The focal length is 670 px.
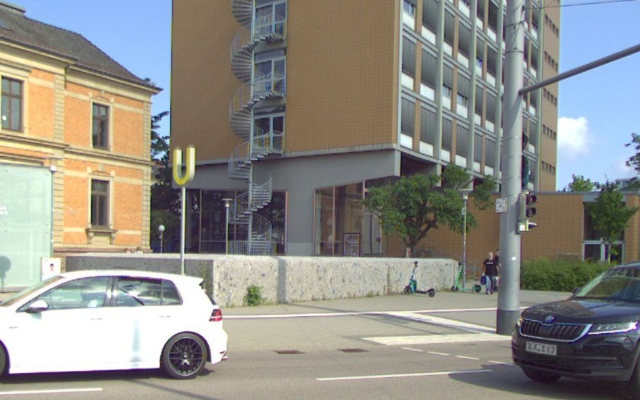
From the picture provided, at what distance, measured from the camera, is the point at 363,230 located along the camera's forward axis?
41175mm

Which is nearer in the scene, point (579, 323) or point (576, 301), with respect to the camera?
point (579, 323)

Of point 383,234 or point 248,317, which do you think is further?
point 383,234

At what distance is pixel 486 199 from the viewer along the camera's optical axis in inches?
1650

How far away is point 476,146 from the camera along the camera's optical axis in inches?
2093

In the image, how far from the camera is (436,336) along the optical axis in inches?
577

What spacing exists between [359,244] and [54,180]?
55.1ft

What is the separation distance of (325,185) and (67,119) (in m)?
16.2

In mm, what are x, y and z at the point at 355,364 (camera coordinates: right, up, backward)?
(546, -2472, -10480)

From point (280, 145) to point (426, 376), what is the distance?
35.2 meters

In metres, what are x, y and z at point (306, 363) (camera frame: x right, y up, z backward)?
(-0.21, -2.47, -10.49)

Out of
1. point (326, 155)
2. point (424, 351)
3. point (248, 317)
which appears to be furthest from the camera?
point (326, 155)

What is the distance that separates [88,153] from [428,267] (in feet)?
63.5

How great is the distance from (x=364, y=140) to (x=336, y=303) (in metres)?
22.0

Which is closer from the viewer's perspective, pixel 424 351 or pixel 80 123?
pixel 424 351

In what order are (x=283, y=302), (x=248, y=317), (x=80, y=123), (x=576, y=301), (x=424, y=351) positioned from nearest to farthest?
(x=576, y=301) → (x=424, y=351) → (x=248, y=317) → (x=283, y=302) → (x=80, y=123)

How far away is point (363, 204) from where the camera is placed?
41.3 m

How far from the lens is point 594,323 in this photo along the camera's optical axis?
8.22 metres

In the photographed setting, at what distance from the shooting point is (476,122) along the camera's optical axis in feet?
174

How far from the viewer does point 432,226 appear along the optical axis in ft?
141

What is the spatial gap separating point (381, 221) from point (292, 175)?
8597mm

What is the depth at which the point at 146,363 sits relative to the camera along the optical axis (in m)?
8.45

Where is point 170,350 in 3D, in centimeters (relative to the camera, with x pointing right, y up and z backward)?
(-197, -191, -860)
